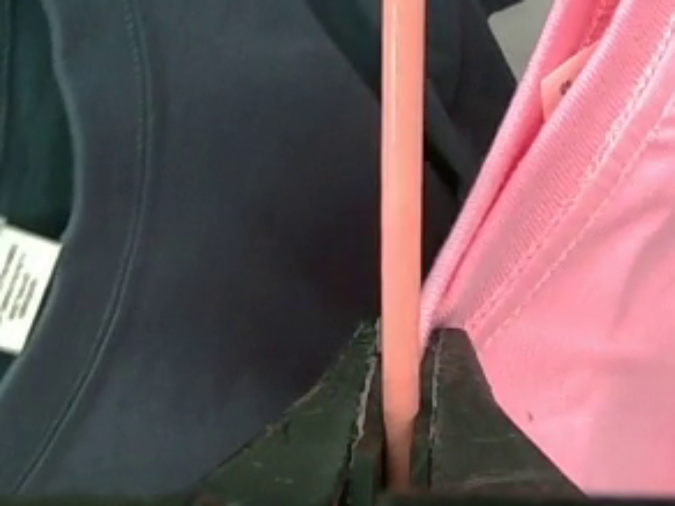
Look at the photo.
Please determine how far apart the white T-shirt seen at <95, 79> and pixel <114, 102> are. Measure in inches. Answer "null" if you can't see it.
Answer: null
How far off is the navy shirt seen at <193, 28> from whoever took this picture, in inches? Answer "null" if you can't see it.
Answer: 9.3
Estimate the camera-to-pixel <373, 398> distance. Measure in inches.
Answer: 4.3
